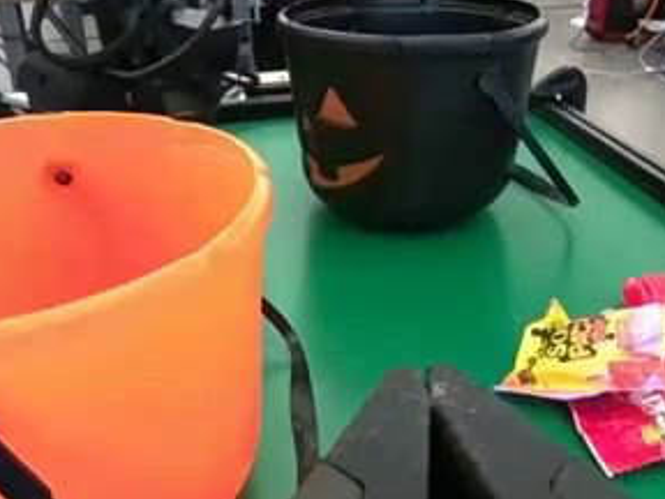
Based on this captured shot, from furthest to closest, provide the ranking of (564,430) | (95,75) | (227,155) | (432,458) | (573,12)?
1. (573,12)
2. (95,75)
3. (564,430)
4. (227,155)
5. (432,458)

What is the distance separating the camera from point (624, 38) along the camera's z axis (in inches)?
184.46

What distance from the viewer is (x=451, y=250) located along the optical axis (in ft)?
1.642

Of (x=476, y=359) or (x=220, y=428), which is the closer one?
(x=220, y=428)

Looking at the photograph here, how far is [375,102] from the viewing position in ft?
1.519

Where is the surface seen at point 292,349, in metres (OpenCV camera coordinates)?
(-0.021, 0.053, 0.395)

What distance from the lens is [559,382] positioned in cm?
34.5

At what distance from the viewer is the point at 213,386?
23.5 cm

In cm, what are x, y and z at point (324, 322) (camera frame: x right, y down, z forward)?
(-0.4, 4.2, 42.6)

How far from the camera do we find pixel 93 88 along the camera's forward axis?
496 millimetres

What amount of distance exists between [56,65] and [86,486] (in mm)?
353

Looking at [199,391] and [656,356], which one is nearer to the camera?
[199,391]

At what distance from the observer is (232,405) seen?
0.252m

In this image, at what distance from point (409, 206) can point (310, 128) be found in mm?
85

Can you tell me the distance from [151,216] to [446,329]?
6.93 inches

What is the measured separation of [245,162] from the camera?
27.3cm

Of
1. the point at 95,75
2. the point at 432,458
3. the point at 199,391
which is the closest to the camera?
the point at 432,458

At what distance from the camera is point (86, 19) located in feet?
1.654

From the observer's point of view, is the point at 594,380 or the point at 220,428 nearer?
the point at 220,428

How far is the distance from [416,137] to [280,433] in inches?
8.55

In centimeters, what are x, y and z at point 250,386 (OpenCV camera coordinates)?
(-2.9, 4.9, 26.6)

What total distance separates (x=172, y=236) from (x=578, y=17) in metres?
5.382

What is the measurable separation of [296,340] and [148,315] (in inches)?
8.22
